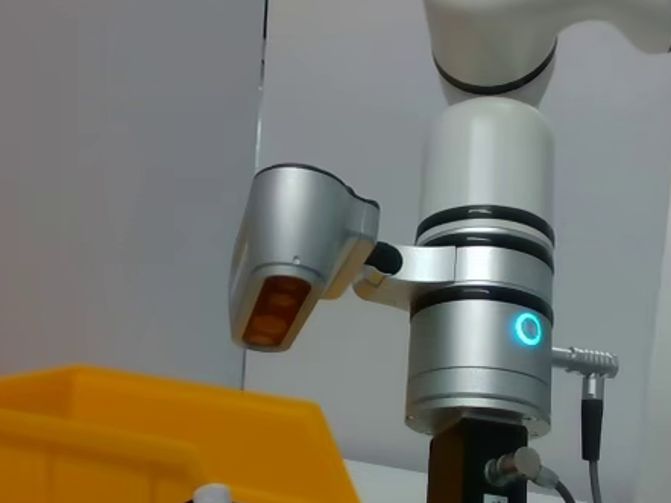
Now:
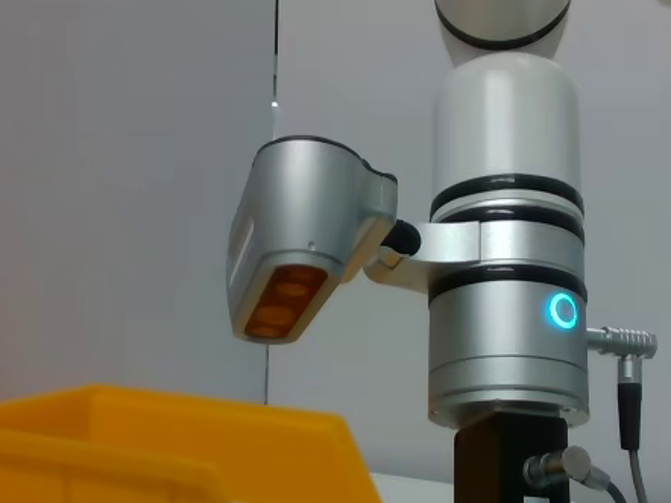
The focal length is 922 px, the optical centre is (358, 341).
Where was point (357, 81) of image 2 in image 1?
[343, 75]
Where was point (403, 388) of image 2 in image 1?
[377, 377]
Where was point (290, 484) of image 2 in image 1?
[266, 467]
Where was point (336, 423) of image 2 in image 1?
[312, 410]
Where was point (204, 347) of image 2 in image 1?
[184, 331]
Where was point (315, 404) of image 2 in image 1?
[290, 391]
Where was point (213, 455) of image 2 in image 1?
[191, 437]
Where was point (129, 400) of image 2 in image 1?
[111, 381]
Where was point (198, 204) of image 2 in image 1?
[182, 190]
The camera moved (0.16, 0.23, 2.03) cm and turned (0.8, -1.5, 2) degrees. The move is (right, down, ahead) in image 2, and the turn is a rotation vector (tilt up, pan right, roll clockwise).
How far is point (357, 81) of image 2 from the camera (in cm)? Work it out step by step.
Same point in image 1: (343, 75)
Lens distortion: small
Without the rotation = (343, 75) rotated by (-0.8, 1.5, -2) degrees = (358, 89)
Shift in y = 89 - 81 = 8 px, too small to triangulate
Estimated depth ≈ 88.6 cm
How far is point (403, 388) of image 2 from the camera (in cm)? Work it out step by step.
Same point in image 1: (377, 377)
Lens distortion: small
Without the rotation = (377, 377) rotated by (-0.8, 1.5, -2) degrees = (403, 389)
Shift in y = 389 - 388 = 1 px, too small to triangulate
Estimated depth ≈ 90.5 cm
